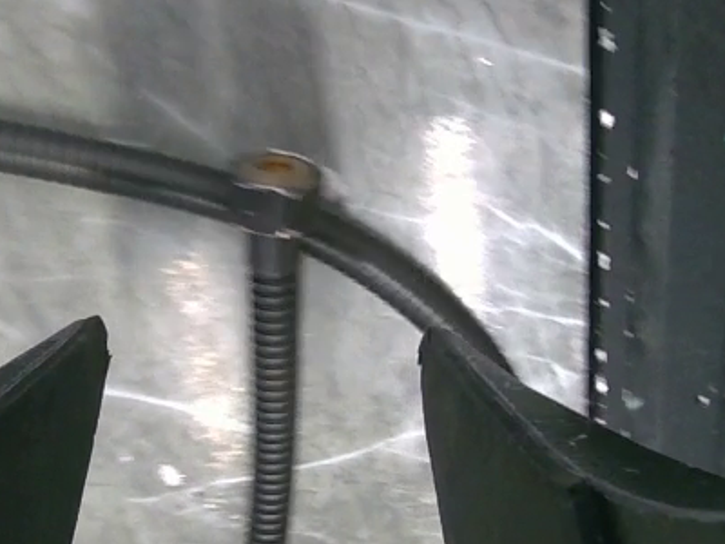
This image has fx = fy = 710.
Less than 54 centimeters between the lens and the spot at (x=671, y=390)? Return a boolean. true
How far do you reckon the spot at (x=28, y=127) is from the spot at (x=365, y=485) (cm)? 15.0 centimeters
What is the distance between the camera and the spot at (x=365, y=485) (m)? 0.234 meters
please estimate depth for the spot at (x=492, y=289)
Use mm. 214 millimeters
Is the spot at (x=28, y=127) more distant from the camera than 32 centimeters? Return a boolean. false
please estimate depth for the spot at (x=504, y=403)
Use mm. 105 millimeters
